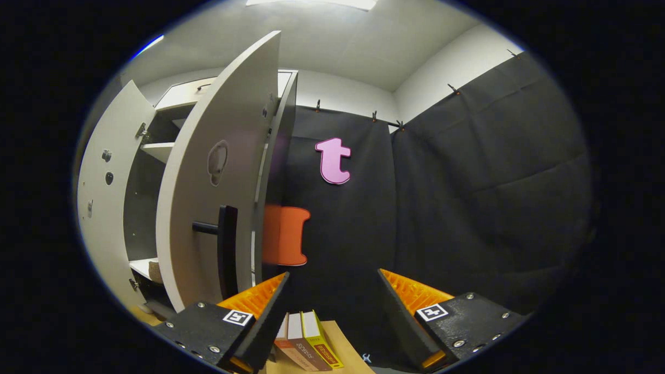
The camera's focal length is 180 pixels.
Estimate how far from the lens pixel (444,84) is.
Answer: 95.6 centimeters.
For the log: distance between pixel (307,163) and pixel (429,270)?
Answer: 76.8 centimeters.
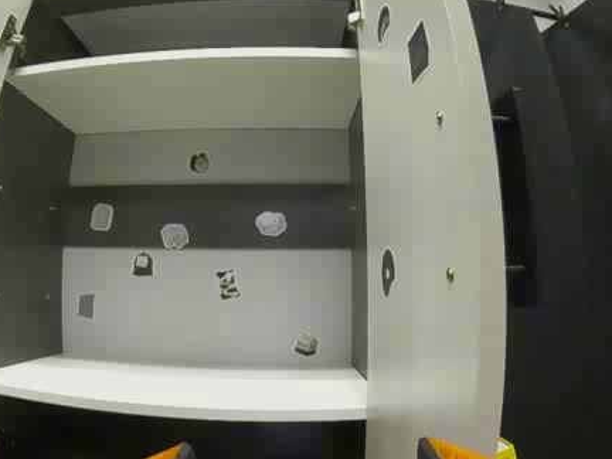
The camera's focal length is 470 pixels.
Estimate how far from the lens pixel (131,180) is.
Answer: 78.6 centimeters.
For the log: distance between pixel (131,180) and pixel (505,40)?
Answer: 94.1 centimeters.
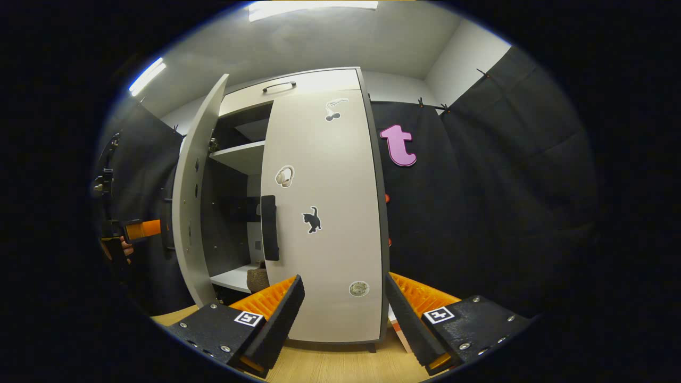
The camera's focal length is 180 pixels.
Estimate how far from the lens pixel (271,146) is.
Answer: 37.4 centimeters.
For the log: distance between pixel (316,188) and pixel (293,266)?
Answer: 19.4 centimeters.
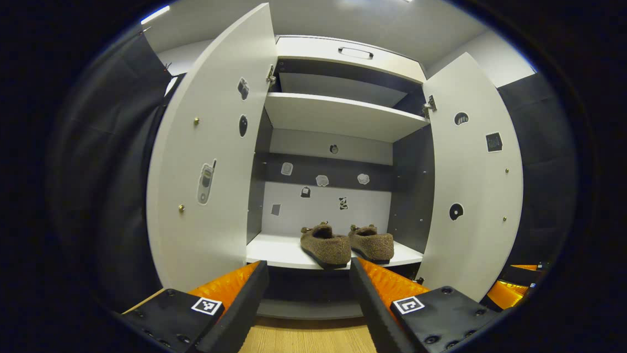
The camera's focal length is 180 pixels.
Estimate how far from the lens pixel (226,301) is.
Answer: 6.7 centimeters.
For the log: distance between pixel (419,192) and pixel (399,183)?
Answer: 14.1 centimeters.
